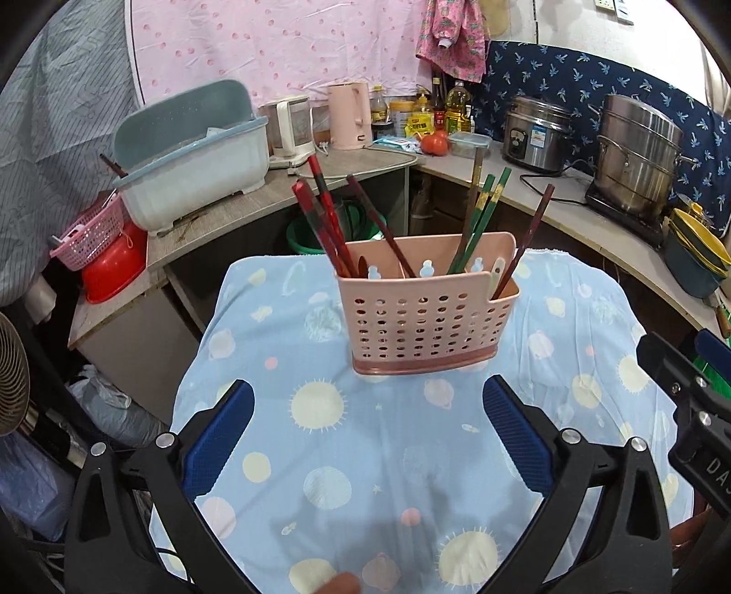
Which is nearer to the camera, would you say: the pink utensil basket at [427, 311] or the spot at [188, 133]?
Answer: Pretty sure it's the pink utensil basket at [427, 311].
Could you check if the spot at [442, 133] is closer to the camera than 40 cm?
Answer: No.
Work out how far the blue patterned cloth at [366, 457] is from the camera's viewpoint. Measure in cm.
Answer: 25.5 cm from the camera.
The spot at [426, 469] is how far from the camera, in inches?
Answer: It's about 9.5 in away.
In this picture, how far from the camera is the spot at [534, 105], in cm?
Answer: It's about 62.7 cm away.
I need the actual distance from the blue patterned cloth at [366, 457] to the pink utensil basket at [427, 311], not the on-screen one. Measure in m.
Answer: Around 0.162 m, point to point.
